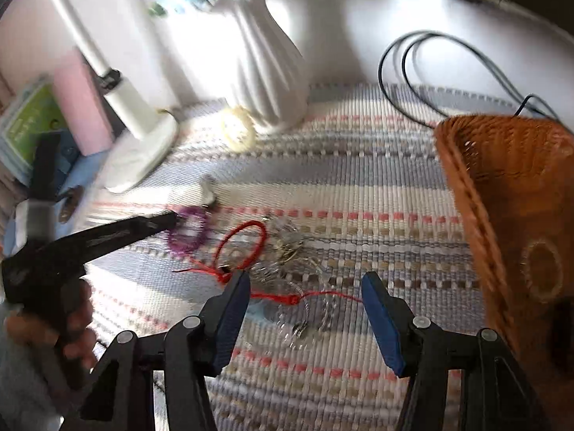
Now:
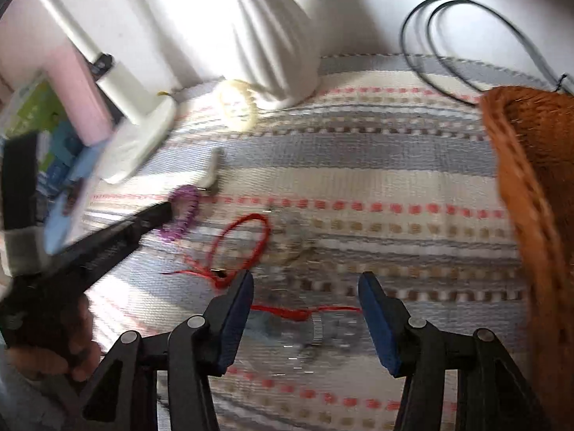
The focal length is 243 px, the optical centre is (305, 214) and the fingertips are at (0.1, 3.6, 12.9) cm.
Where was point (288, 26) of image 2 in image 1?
[284, 61]
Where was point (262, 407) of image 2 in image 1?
[261, 383]
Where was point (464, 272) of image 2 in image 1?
[425, 265]
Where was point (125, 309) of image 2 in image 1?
[131, 306]
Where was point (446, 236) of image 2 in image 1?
[410, 237]
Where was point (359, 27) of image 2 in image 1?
[343, 59]
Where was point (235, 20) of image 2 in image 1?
[240, 55]
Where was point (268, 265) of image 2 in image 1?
[265, 262]
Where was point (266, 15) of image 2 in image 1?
[266, 52]
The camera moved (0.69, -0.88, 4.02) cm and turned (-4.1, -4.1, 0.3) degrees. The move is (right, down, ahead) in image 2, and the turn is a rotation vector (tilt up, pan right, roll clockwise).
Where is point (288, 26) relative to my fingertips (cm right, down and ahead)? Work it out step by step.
Match in image 1: (284, 61)
Lens distortion: large, but it has little effect on this depth
Corrected for the turn = (284, 61) rotated by (4.1, 4.1, -0.3) degrees = (300, 36)
Parallax in x = 300 - 288 = 12 px
Pixels from centre = 300 - 305 = -5 px
Depth = (focal length · move right - pixels from centre · move ahead) / parallax = (243 · 0.69 - (-5) · 4.02) / 12 = (167.67 - (-20.1)) / 12 = 187.77 / 12 = 15.6 cm
Right of the camera ≈ -1.4 cm
Down from the camera ≈ -15.5 cm
Offset = (right, down, depth) - fingertips = (-1.4, -15.5, 15.6) - (0.1, 3.6, 12.9) = (-1.5, -19.1, 2.7) cm
Between the fingers? no
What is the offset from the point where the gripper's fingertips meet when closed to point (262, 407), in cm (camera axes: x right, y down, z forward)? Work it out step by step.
Match in image 1: (261, 383)
Lens distortion: too large to triangulate
Depth by eye ≈ 11.8 cm
Right of the camera ≈ -2.8 cm
Down from the camera ≈ 12.5 cm
Offset = (right, down, depth) - fingertips = (-2.8, 12.5, 11.8) - (0.1, 3.6, 12.9) = (-2.9, 8.9, -1.1) cm
Between the fingers? no
